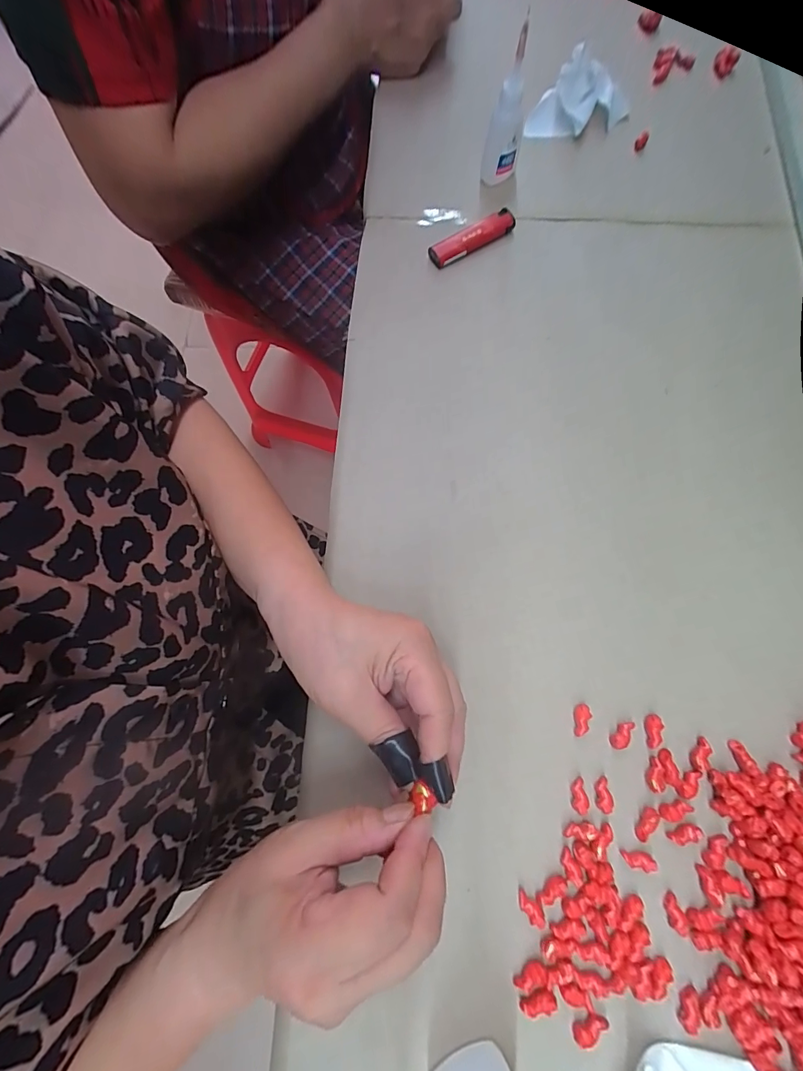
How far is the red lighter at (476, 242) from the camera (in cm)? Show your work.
Edges: (430, 260), (514, 217)
Actual span ≈ 7.8 cm
Span in pixels = √((514 − 430)² + (260 − 217)²) = 94 px
Focal length ≈ 410 px
Distance = focal length × actual span ÷ span in pixels = 410 × 7.8 ÷ 94 = 34.0 cm
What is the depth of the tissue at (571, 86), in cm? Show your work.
Edges: (527, 116), (628, 115)
Actual span ≈ 8.8 cm
Span in pixels = √((628 − 527)² + (116 − 115)²) = 101 px
Distance = focal length × actual span ÷ span in pixels = 410 × 8.8 ÷ 101 = 35.7 cm
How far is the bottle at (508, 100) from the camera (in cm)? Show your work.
Edges: (529, 8), (494, 185)
Actual span ≈ 14.1 cm
Span in pixels = √((529 − 494)² + (185 − 8)²) = 180 px
Distance = focal length × actual span ÷ span in pixels = 410 × 14.1 ÷ 180 = 32.1 cm
